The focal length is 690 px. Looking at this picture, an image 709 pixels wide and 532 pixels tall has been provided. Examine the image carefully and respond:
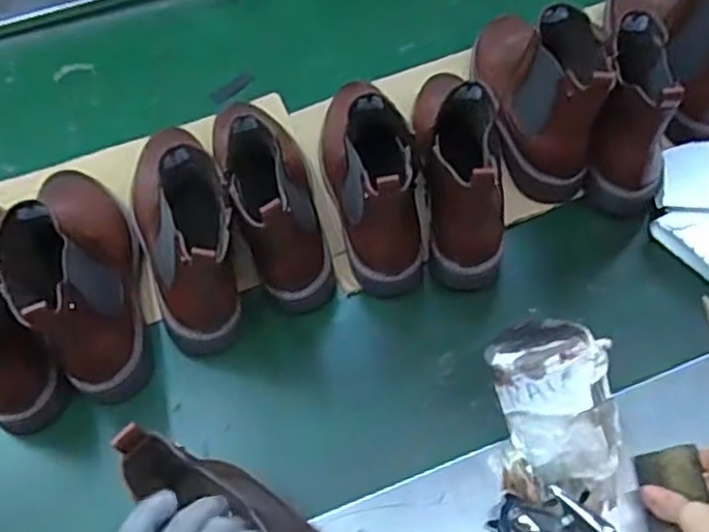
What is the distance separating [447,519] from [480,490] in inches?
1.48

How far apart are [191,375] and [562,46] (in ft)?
1.670

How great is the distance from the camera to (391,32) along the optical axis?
0.903 meters

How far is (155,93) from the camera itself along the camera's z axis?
91.9 centimetres

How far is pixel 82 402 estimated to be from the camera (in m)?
0.676

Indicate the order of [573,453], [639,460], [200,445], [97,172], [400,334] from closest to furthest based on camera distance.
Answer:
1. [573,453]
2. [639,460]
3. [200,445]
4. [400,334]
5. [97,172]

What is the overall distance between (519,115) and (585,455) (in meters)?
0.387

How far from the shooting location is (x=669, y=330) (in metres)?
0.681

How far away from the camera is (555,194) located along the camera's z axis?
71.7 cm

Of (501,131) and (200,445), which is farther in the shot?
(501,131)

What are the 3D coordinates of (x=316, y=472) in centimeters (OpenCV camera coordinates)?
(-3.5, 18.8, 62.4)

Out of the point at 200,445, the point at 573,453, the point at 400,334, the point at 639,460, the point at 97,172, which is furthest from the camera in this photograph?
the point at 97,172

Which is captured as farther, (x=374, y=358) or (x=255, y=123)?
(x=374, y=358)

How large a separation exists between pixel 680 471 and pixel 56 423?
1.843 ft

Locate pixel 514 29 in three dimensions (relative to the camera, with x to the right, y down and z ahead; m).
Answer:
(0.207, -0.304, 0.877)

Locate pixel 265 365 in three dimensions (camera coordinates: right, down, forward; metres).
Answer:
(-0.091, 0.103, 0.705)

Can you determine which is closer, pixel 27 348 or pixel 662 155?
pixel 27 348

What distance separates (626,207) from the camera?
2.455ft

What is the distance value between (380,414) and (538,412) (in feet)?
0.628

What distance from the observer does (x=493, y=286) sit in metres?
0.713

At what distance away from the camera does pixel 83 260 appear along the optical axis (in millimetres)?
608

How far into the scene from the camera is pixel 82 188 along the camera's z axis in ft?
2.498

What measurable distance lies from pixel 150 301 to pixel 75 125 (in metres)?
0.300
